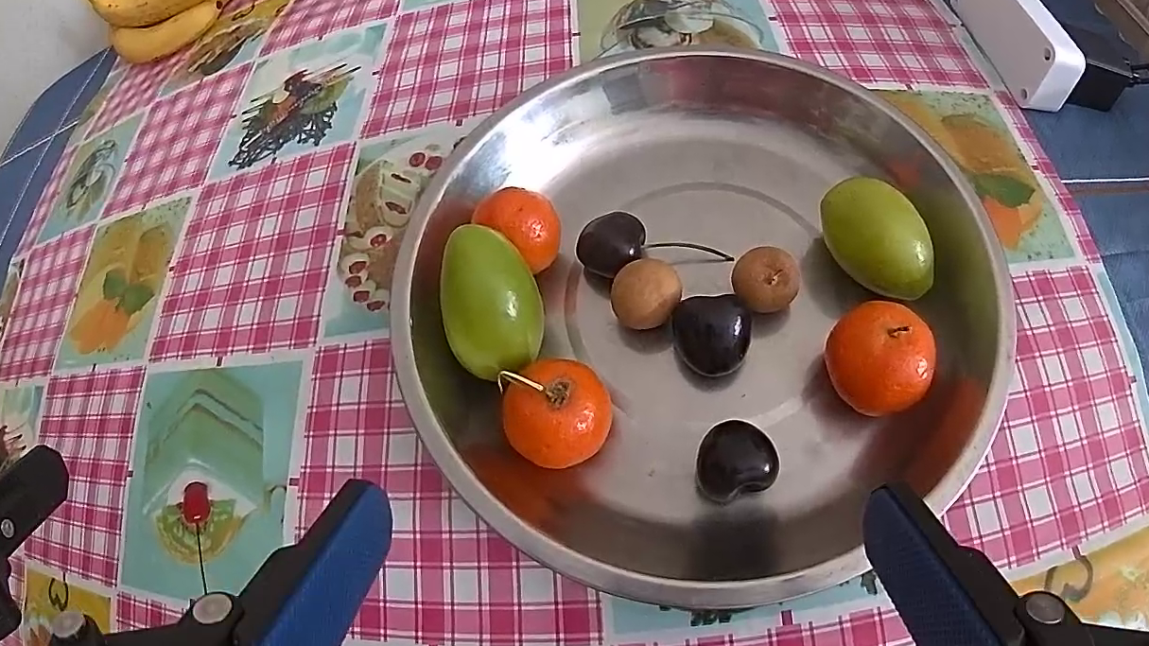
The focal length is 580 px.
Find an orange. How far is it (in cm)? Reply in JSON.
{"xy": [880, 348], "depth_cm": 18.3}
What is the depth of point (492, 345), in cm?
19.9
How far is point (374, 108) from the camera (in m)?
0.31
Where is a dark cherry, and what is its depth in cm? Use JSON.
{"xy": [739, 459], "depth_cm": 18.5}
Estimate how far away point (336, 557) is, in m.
0.08
